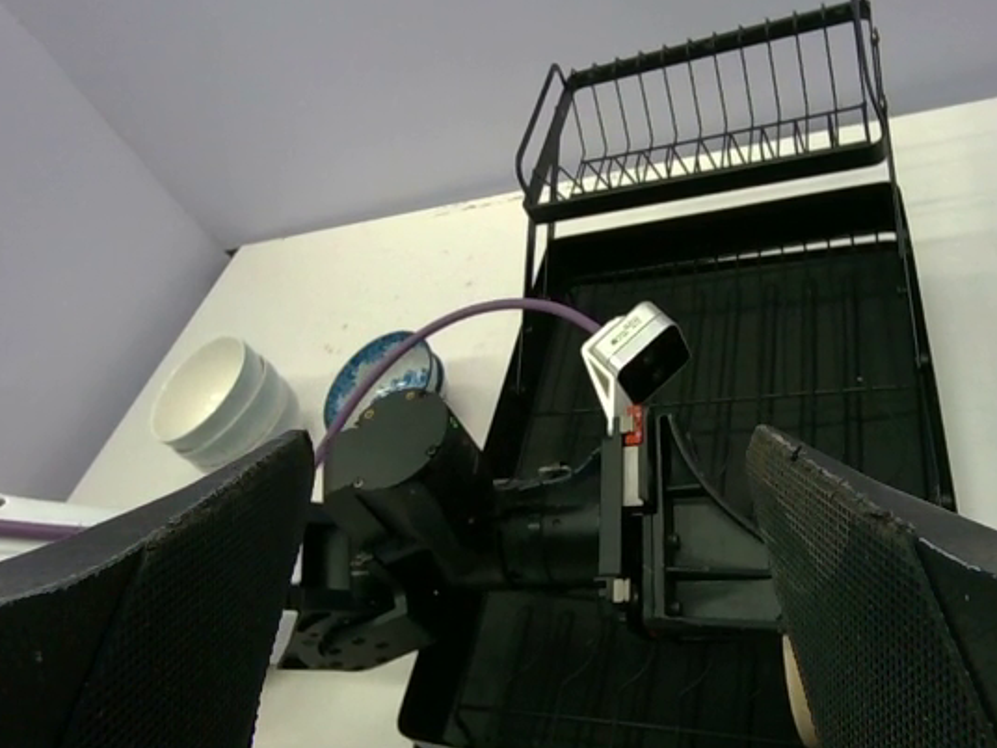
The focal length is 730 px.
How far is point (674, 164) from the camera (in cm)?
81.2
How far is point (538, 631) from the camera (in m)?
0.479
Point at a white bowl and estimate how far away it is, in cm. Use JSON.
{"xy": [214, 384], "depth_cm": 71.5}
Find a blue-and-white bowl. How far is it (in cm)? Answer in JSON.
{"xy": [430, 365], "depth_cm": 63.1}
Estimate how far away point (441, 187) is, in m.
0.971
